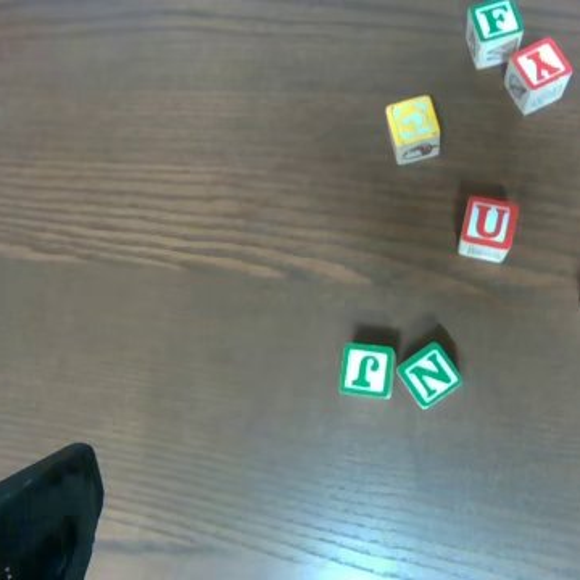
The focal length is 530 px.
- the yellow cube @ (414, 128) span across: 31 mm.
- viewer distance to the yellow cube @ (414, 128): 342 mm.
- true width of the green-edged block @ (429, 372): 29 mm.
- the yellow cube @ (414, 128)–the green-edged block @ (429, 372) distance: 158 mm.
